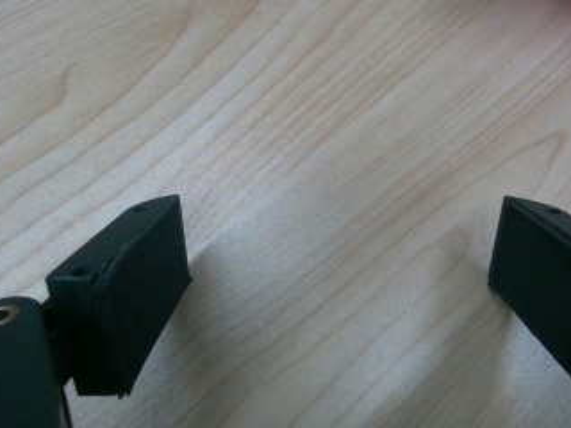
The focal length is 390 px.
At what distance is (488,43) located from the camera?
0.445 feet

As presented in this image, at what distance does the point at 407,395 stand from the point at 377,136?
0.07 m

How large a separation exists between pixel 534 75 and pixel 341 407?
12.5cm

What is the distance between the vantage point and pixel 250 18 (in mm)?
146

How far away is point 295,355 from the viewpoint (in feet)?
0.31

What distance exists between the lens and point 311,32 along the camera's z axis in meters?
0.14

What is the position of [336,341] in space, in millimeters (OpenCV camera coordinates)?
(13, 31, 94)

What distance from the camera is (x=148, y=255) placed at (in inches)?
2.97

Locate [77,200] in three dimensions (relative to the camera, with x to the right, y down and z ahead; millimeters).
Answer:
(-60, -4, 116)

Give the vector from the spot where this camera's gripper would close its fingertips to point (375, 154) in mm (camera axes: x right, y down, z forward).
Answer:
(11, -26, 5)

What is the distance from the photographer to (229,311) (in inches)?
3.91

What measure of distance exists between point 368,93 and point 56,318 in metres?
0.11

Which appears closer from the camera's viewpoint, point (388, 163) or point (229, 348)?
point (229, 348)

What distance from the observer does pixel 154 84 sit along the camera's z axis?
0.13 meters

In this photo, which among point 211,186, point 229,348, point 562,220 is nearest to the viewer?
point 562,220

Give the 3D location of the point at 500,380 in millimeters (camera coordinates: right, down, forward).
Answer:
(51, 40, 88)

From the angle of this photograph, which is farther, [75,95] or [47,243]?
[75,95]

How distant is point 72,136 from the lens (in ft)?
0.41

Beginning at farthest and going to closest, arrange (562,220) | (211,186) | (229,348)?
(211,186)
(229,348)
(562,220)

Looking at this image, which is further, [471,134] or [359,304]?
[471,134]

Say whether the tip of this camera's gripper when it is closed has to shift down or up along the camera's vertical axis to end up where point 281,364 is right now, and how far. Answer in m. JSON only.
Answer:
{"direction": "down", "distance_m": 0.029}

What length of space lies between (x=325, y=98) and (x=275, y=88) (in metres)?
0.02

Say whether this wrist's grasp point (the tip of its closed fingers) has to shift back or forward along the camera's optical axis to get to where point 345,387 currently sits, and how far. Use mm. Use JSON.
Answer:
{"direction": "back", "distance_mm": 23}

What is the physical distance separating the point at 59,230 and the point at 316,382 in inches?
3.20

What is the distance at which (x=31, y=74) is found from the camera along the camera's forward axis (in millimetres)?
139

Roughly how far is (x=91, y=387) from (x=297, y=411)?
0.144ft

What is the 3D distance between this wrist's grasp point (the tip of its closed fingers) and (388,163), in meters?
0.03
